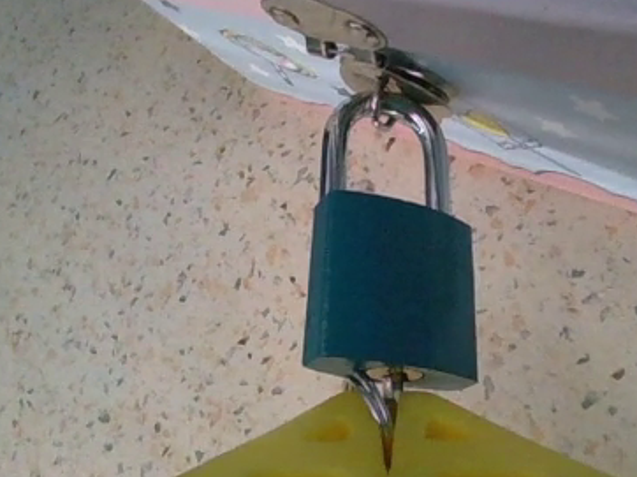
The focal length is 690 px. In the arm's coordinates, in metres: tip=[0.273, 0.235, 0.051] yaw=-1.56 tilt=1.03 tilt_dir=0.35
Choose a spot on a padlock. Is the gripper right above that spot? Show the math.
Padlock: at (391, 294)
Going straight down, the gripper lands at: (504, 460)
Gap right in the picture ~ 0.006 m (as if seen from straight overhead; perspective puts the point's pixel left of the landing spot)
Gap up in the picture ~ 0.015 m
Picture right, in the arm's axes = (cos(yaw), sin(yaw)) = (cos(-1.56), sin(-1.56)) = (0.011, -1.000)
Picture up, in the arm's axes = (-sin(yaw), cos(yaw)) = (1.000, 0.011)
Move = gap right * picture right + gap up * picture up = 0.006 * (0.011, -1.000) + 0.015 * (1.000, 0.011) = (0.015, -0.006) m
Target = tip + move = (0.273, 0.235) + (0.015, -0.006) = (0.288, 0.229) m
Length of the move = sqrt(0.015**2 + (-0.006)**2) = 0.016 m
Lined up (within 0.02 m)? 0.016 < 0.02, so yes
